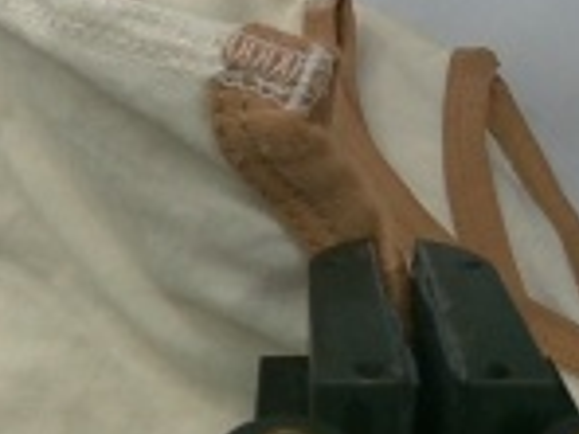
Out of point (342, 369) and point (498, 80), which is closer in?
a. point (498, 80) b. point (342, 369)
b
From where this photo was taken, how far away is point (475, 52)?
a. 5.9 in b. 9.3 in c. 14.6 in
b
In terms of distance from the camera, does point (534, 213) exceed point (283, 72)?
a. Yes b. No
a
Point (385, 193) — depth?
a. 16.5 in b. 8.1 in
b
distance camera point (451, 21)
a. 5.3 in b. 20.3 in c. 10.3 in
c
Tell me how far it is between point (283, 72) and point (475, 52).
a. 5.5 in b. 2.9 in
a
